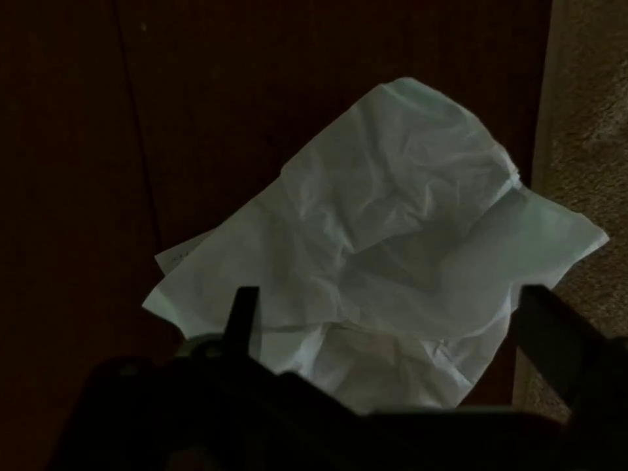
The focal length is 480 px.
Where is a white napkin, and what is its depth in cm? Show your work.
Pixel: (392, 241)
Edges: (276, 180), (484, 369)
Span in pixels = √((484 − 276)² + (369 − 180)²) = 281 px
Actual span ≈ 15.4 cm
Distance from the camera = focal length × actual span ÷ span in pixels = 480 × 15.4 ÷ 281 = 26.3 cm
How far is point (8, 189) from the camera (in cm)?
25.4
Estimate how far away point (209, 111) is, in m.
0.244
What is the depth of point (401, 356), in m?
0.270
